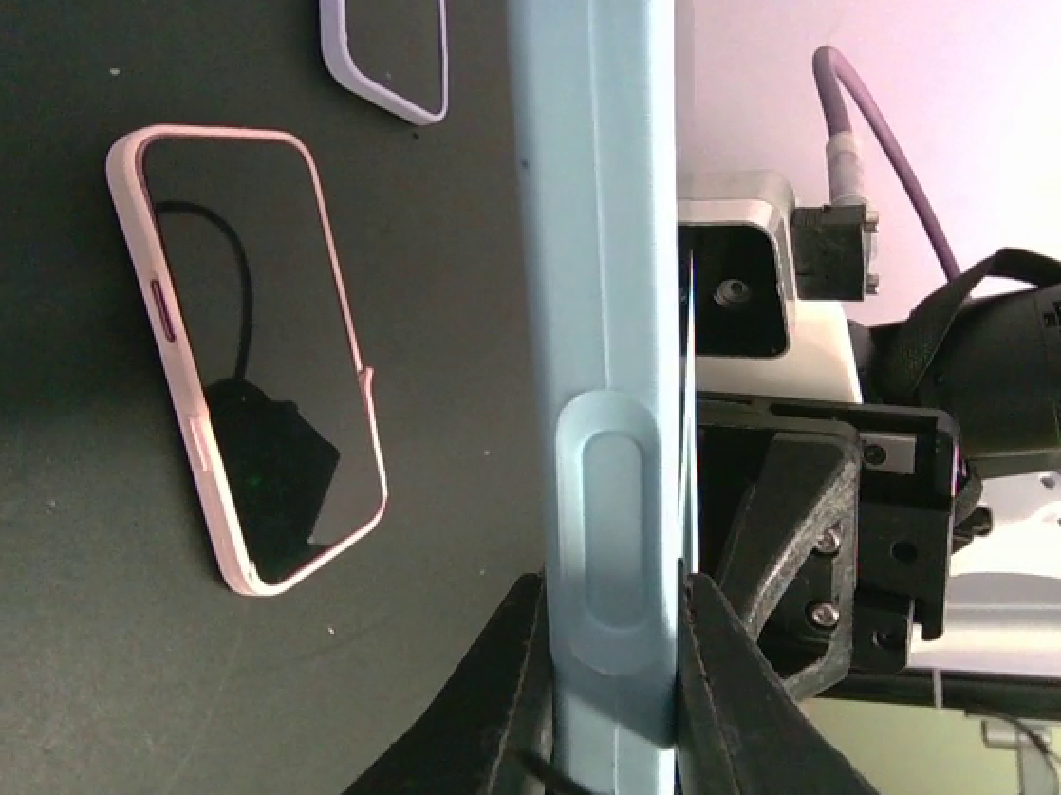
Taking its longest dimension, the phone @ <219, 205> measures about 0.15m.
In this image, the depth of the phone @ <219, 205> is roughly 0.24m.
